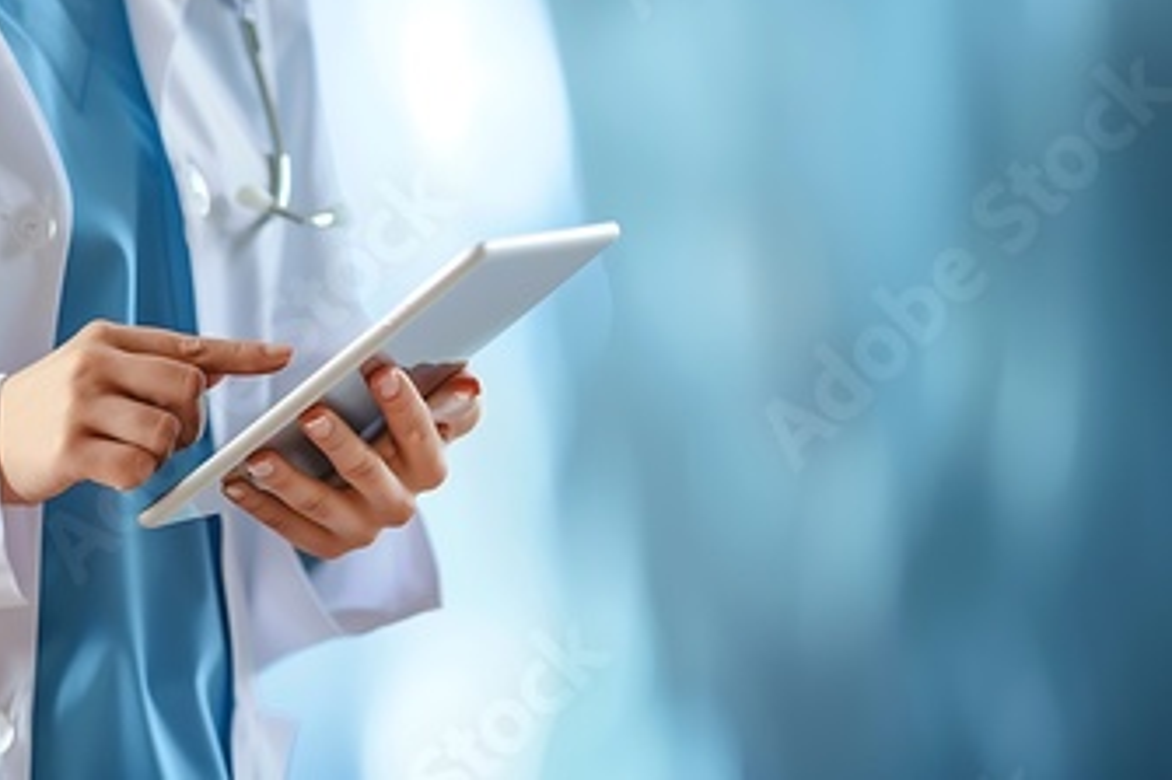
Work out how far the white digital tablet at (404, 344) is from the camera's viewpoint. Report lengths in feet. Round it. Digits only.
5
